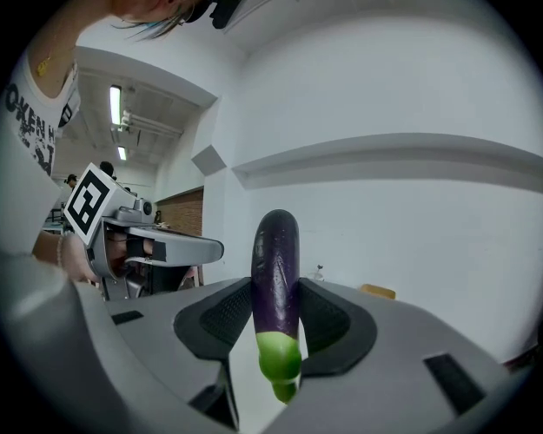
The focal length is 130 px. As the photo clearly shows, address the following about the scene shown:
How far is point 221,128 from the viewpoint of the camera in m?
0.91

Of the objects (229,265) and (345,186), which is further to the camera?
(229,265)

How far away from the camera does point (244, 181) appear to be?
1118mm

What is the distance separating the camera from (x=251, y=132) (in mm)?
866

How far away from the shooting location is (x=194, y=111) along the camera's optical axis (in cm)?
208.9

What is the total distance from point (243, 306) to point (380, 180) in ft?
2.48

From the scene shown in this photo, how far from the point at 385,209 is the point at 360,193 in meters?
0.15

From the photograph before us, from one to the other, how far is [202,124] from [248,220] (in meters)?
1.05

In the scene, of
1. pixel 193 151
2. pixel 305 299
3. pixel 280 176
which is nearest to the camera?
pixel 305 299

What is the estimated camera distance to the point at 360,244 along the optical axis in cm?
58.6

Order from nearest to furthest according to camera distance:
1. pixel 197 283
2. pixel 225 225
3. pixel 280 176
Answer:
1. pixel 280 176
2. pixel 225 225
3. pixel 197 283

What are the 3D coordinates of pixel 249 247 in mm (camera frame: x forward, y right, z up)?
(1074, -182, -258)

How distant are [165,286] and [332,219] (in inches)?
28.70

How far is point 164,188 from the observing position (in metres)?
3.02

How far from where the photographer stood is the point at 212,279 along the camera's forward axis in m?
1.13

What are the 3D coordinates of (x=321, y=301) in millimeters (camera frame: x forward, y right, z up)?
(71, 31, -53)

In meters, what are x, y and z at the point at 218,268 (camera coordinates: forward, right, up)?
(1.046, -0.455, -0.445)

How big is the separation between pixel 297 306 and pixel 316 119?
79.7cm

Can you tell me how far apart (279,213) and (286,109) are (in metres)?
0.89

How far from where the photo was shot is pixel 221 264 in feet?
3.31

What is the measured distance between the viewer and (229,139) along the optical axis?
0.96 meters

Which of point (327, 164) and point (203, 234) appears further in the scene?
point (203, 234)

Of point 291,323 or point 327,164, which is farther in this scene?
point 327,164
